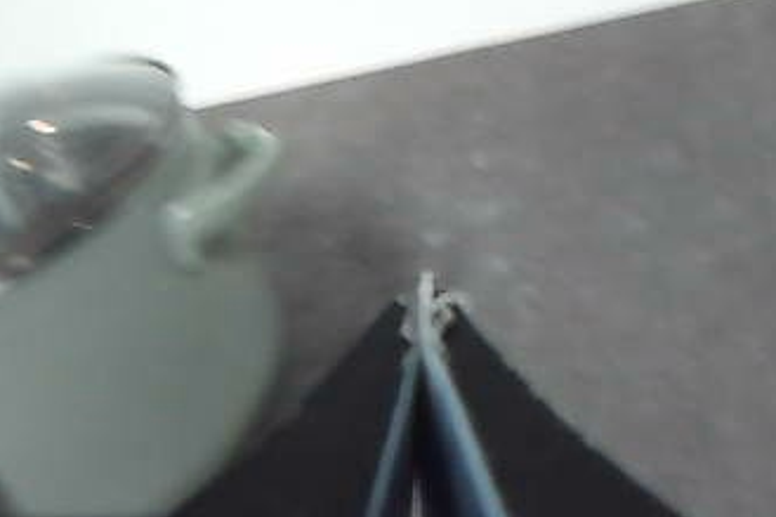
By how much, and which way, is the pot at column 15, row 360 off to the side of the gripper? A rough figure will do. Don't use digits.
Fourteen centimetres left
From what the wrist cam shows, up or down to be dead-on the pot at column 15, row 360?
Down
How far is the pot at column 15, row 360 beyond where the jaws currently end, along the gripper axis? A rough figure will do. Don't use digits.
Eighteen centimetres
